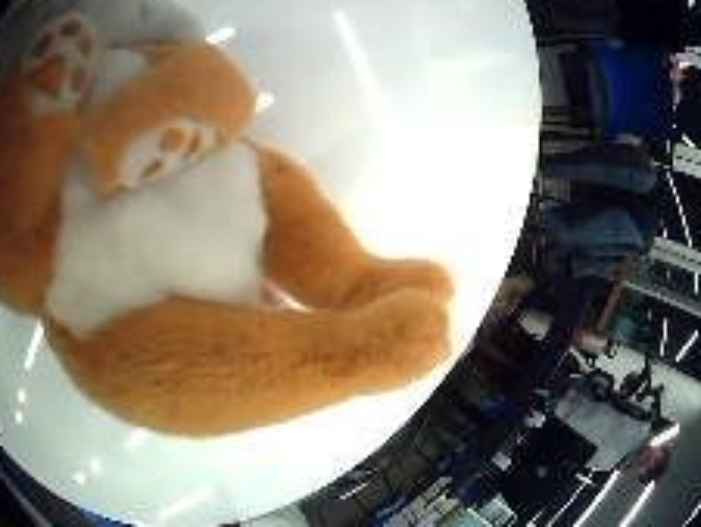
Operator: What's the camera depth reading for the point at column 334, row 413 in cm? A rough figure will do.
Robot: 18 centimeters.
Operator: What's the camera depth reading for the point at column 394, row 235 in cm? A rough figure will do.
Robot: 15 centimeters.
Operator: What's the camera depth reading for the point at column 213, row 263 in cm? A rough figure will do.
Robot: 5 centimeters.
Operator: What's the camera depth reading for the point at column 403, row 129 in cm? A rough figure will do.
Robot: 12 centimeters.
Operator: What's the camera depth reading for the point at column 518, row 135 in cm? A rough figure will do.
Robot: 19 centimeters.
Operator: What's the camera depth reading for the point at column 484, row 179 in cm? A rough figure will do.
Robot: 18 centimeters.
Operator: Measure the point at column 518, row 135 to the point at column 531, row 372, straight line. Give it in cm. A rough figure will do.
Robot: The distance is about 91 centimeters.
